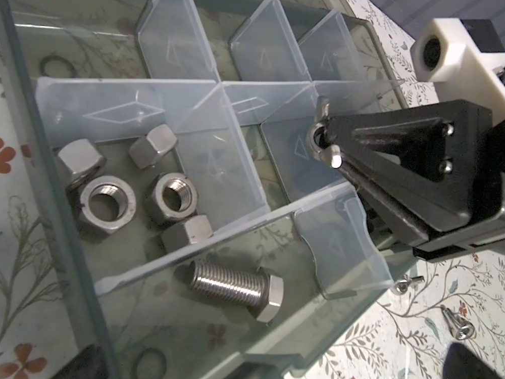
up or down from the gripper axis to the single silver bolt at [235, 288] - Down
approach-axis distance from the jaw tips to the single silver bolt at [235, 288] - 7 cm
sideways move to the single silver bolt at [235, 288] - Left 2 cm
